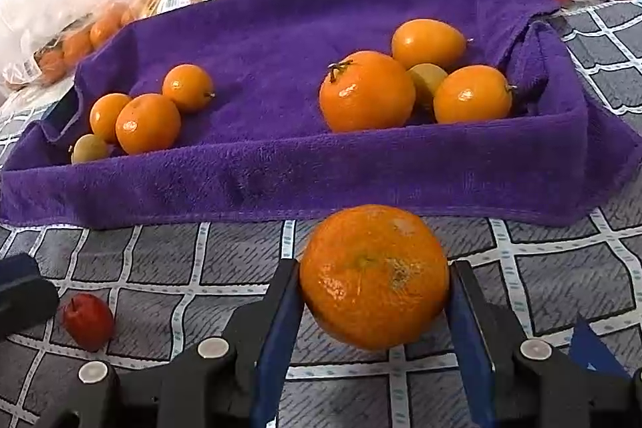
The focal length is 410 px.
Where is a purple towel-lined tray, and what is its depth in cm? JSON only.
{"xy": [257, 156], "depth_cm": 15.6}
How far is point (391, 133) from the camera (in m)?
0.150
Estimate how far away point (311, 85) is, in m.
0.242
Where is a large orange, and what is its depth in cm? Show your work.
Position in the image: (372, 265)
Opposite edges: (303, 296), (445, 257)
Apparent span = sqrt((445 - 303)**2 + (296 - 257)**2) = 147 px
Real span ~ 4.0 cm
Distance from the camera = focal length * real span / apparent span = 410 * 4.0 / 147 = 11.2 cm
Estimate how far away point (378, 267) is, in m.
0.102
